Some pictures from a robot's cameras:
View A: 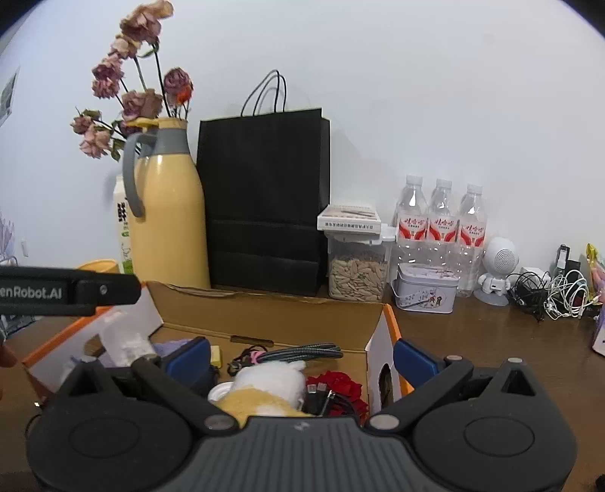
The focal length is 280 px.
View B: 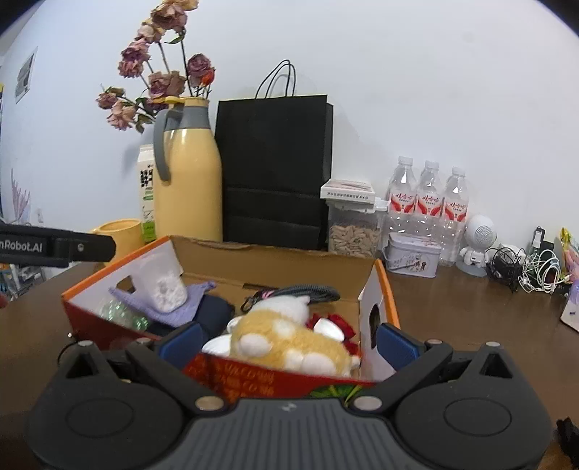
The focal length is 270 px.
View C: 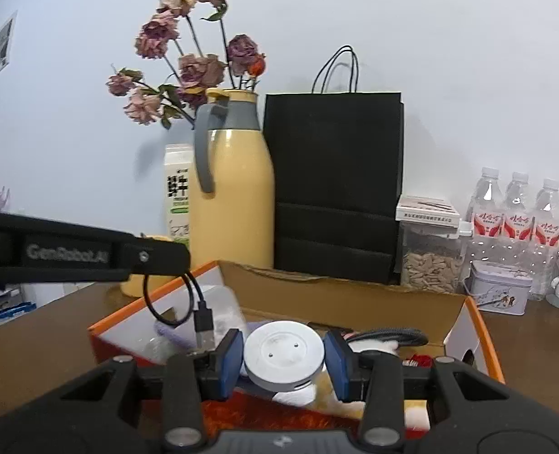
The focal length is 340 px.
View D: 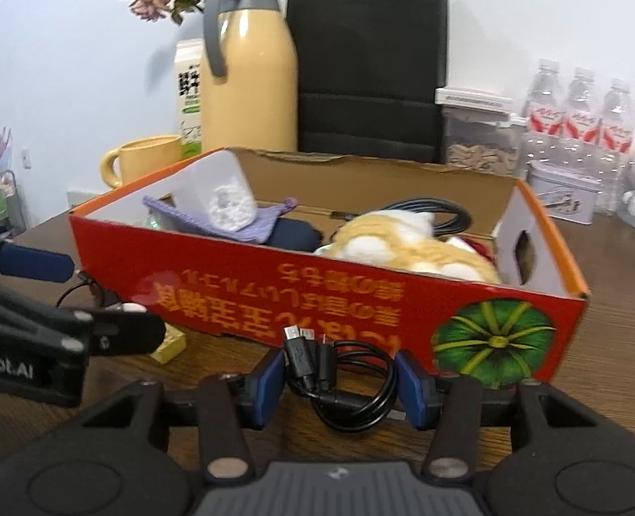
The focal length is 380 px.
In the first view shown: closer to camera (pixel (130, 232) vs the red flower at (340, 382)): red flower at (340, 382)
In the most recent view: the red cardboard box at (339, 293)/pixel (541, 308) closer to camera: pixel (541, 308)
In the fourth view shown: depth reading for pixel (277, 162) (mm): 405
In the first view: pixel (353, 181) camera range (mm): 541
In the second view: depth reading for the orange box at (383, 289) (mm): 280
